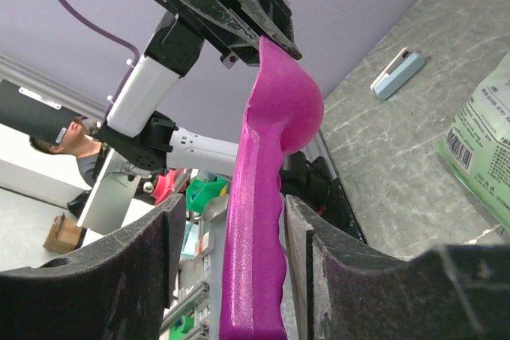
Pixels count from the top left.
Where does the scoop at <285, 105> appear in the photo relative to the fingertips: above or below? Above
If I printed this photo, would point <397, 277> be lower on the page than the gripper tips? Yep
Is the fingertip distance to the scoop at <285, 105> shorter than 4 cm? Nope
